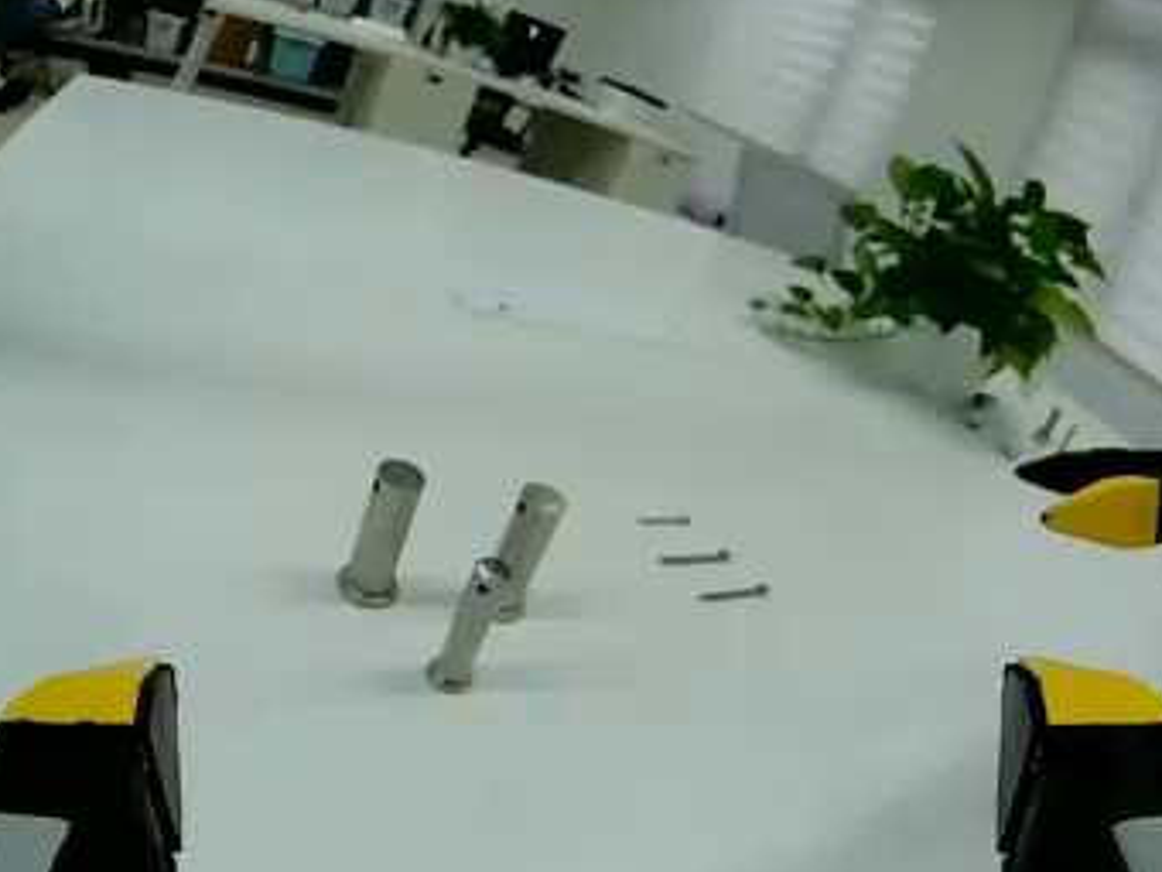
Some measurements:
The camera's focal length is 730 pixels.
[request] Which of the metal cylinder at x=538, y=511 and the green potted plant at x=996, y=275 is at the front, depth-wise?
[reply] The metal cylinder
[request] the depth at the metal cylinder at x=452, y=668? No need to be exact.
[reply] Approx. 277 mm
